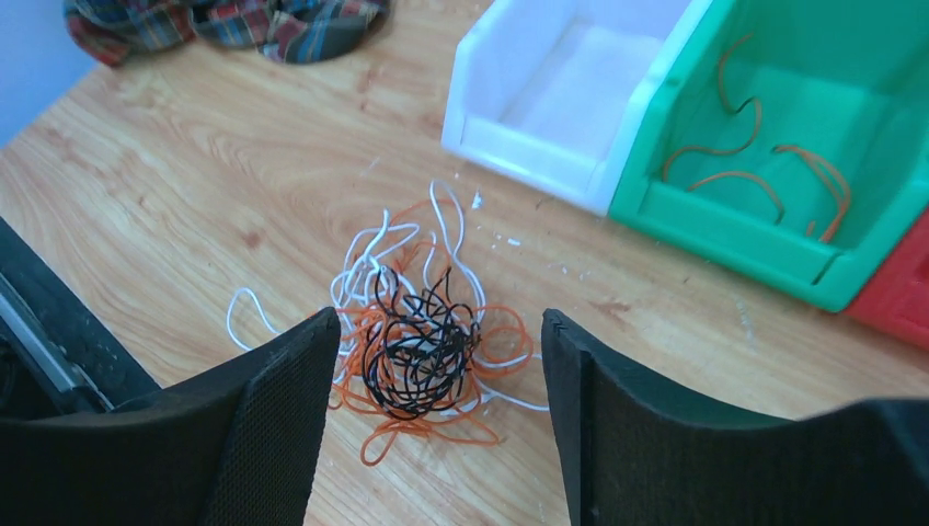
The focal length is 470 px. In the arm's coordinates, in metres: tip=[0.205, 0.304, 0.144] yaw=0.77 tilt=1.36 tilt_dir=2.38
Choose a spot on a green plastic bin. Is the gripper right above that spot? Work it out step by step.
Green plastic bin: at (745, 236)
Spot straight below the gripper: (499, 405)
Error right in the image ≈ 0.134 m
Error up in the image ≈ 0.069 m
Image right, in the arm's axes = (cos(yaw), sin(yaw)) = (cos(0.77), sin(0.77)) = (0.718, 0.696)
Image up, in the arm's axes = (-sin(yaw), cos(yaw)) = (-0.696, 0.718)
Move = error right × image right + error up × image up = 0.134 × (0.718, 0.696) + 0.069 × (-0.696, 0.718) = (0.048, 0.143) m
New position = tip + move = (0.205, 0.304) + (0.048, 0.143) = (0.253, 0.447) m
Length of the move = √(0.048² + 0.143²) = 0.151 m
Lined up (within 0.02 m)? 0.151 ≥ 0.02, so no
